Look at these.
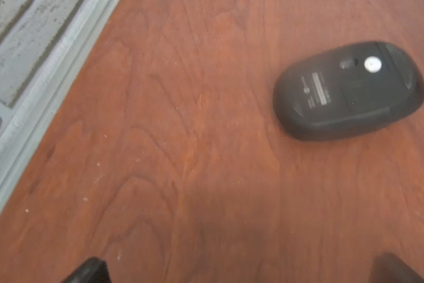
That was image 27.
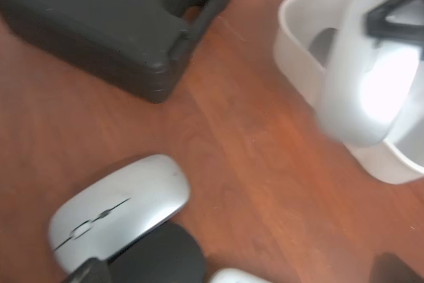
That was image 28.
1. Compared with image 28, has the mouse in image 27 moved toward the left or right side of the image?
Right
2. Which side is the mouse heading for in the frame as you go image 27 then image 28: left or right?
Left
